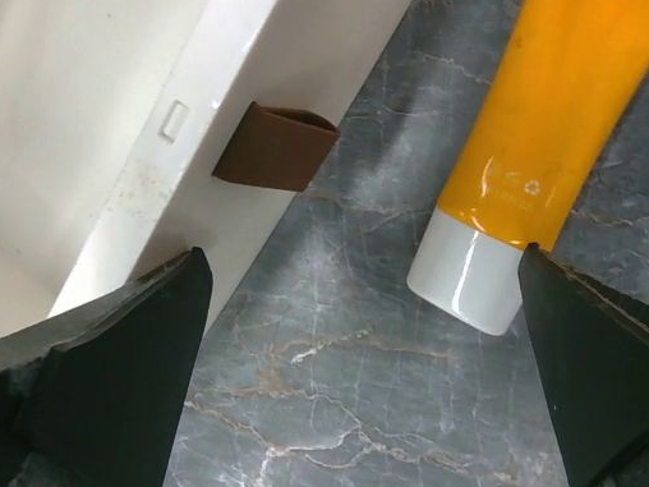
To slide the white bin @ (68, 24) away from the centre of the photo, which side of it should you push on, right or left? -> Right.
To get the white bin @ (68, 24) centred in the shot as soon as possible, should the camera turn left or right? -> Left.
